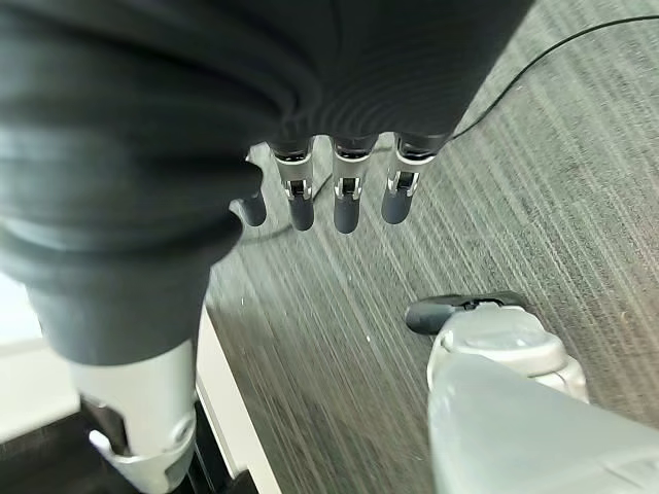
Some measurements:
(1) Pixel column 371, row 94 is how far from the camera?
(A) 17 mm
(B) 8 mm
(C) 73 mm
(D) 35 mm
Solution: C
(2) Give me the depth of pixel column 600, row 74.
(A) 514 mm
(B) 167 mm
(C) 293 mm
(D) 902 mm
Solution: A
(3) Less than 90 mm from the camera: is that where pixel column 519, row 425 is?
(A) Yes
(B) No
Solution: B
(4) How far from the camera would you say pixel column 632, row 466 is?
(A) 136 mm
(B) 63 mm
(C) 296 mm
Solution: A
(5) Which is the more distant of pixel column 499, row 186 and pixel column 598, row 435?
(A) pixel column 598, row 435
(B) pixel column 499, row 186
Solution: B
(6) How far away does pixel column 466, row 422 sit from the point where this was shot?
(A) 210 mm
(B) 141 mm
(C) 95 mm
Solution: A
